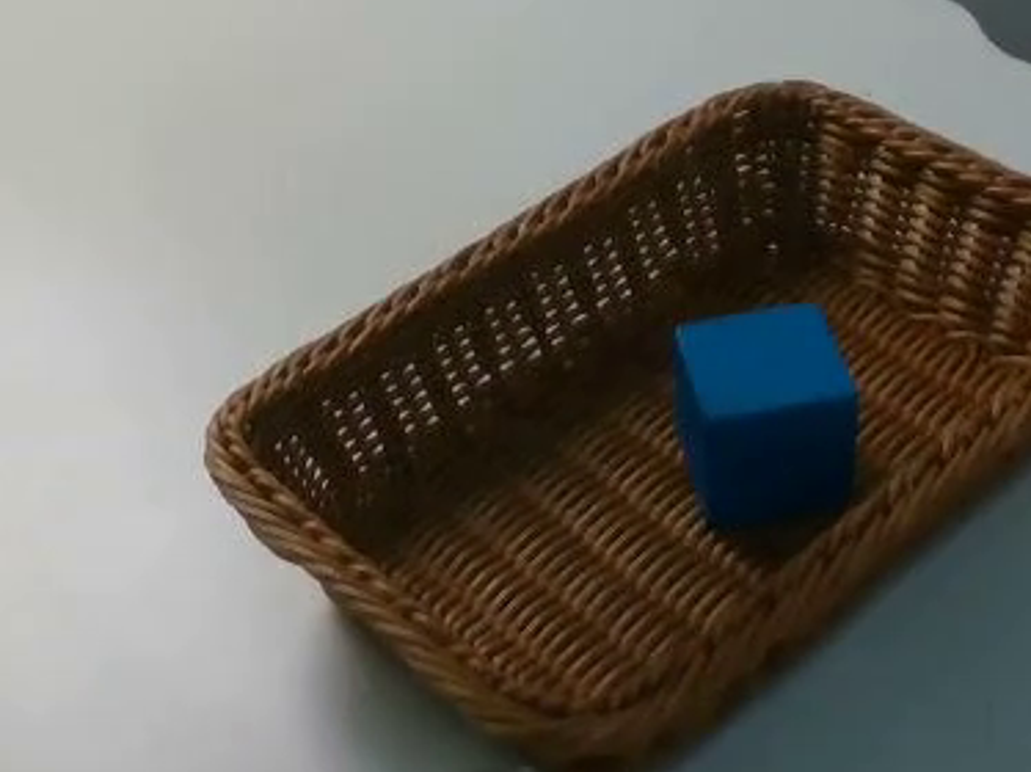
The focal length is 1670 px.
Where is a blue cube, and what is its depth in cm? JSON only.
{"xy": [764, 412], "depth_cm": 52.8}
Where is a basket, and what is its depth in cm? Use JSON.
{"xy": [439, 682], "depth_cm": 45.8}
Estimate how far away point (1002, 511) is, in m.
0.57
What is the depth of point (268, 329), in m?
0.67
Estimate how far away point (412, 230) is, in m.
0.71
